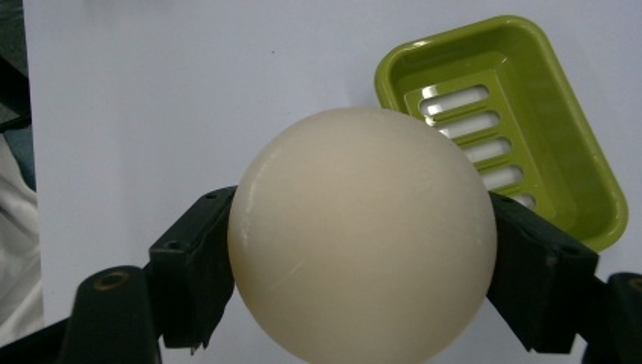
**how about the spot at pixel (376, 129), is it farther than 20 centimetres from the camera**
no

